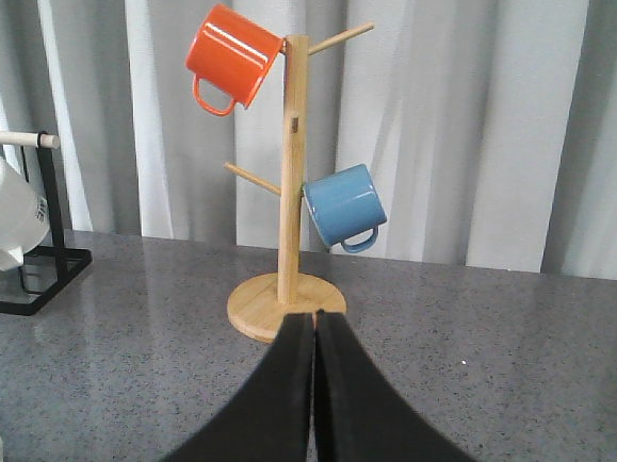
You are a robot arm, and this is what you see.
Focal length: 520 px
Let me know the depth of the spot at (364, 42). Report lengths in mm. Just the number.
598

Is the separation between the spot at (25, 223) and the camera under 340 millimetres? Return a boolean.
False

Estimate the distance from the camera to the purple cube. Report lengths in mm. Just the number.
Not in the image.

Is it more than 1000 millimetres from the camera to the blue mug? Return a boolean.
False

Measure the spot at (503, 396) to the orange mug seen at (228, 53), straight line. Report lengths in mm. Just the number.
388

